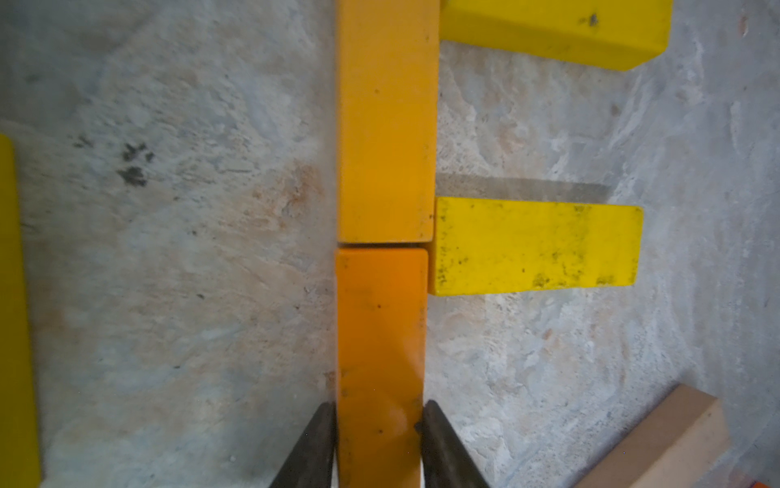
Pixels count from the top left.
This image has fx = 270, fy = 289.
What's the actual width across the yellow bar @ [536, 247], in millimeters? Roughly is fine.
29 mm.
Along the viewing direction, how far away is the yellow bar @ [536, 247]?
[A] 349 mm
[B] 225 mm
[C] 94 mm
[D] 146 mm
C
